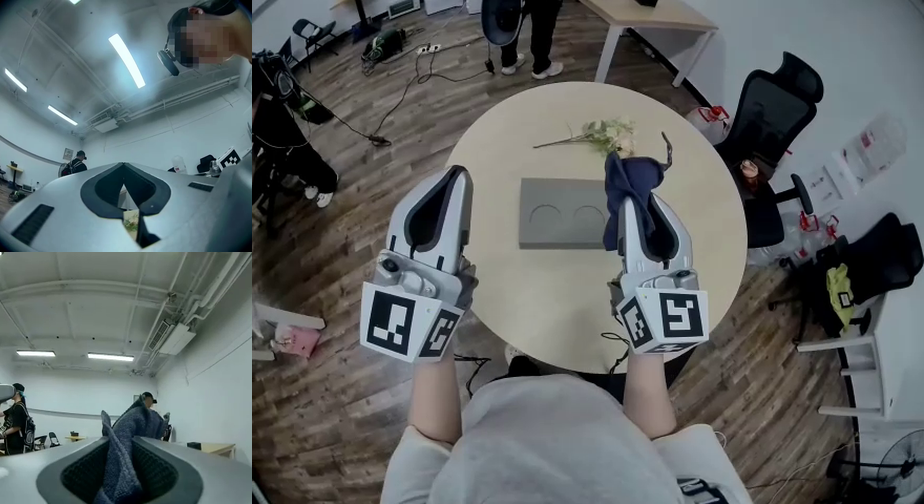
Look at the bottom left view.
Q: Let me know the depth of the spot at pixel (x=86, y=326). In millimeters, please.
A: approximately 2871 mm
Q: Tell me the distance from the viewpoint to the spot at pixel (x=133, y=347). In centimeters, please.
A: approximately 369.2 cm
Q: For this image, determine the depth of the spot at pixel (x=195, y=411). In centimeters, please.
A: approximately 246.0 cm
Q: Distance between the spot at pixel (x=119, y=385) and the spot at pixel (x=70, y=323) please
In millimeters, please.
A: approximately 2741 mm
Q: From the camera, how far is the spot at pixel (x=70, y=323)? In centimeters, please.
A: approximately 271.3 cm
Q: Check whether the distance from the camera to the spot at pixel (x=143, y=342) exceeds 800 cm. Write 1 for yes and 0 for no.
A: 0
